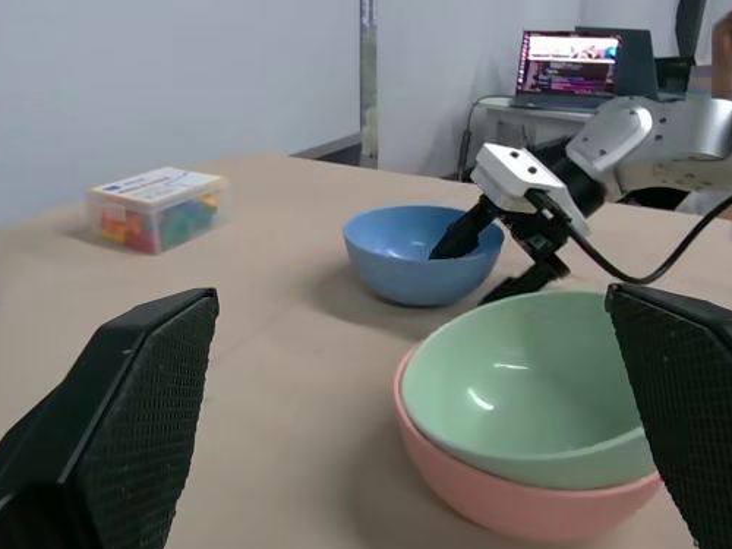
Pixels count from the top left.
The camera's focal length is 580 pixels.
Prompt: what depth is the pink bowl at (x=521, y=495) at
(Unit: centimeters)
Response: Somewhere near 23.0 centimeters.

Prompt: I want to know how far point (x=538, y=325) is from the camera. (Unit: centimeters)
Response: Roughly 32.8 centimeters from the viewpoint.

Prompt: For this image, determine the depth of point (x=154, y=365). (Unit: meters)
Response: Point (x=154, y=365) sits about 0.073 meters away.

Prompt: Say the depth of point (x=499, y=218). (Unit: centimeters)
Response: Its depth is about 43.0 centimeters.

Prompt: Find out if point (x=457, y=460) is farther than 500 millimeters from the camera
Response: no

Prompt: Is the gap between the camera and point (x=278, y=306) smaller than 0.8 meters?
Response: yes

